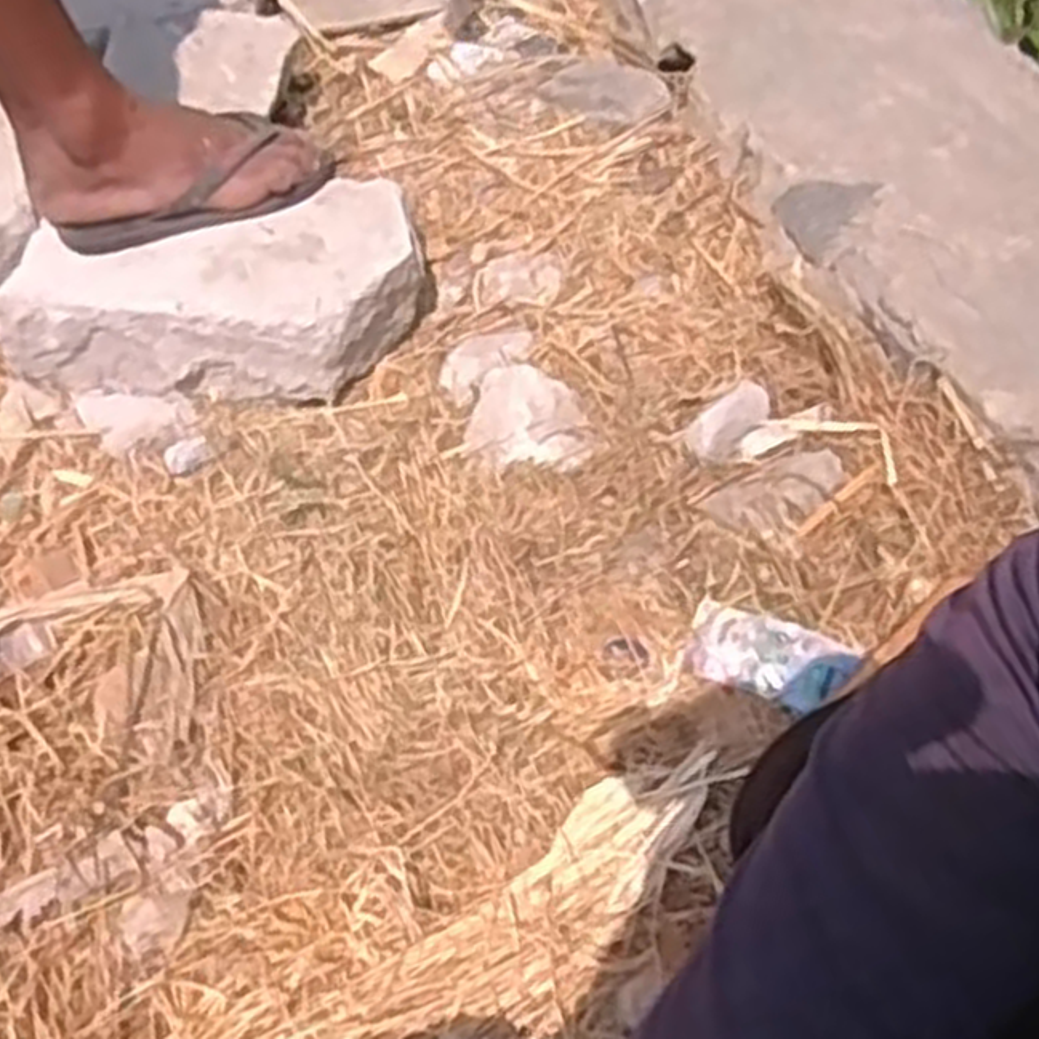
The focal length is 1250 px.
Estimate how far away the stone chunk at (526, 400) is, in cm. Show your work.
Endpoints: (447, 355), (590, 455)
Actual size ~ 14.1 cm
Size in pixels = sqrt((590 - 447)**2 + (455 - 355)**2) = 174 px
Distance = focal length * actual size / size in pixels = 1250 * 14.1 / 174 = 101.3 cm
